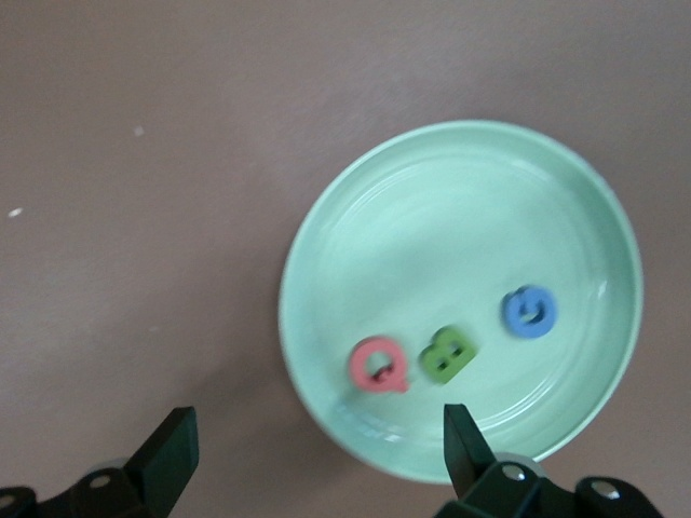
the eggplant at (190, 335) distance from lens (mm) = No eggplant visible
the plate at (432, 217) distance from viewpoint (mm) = 239
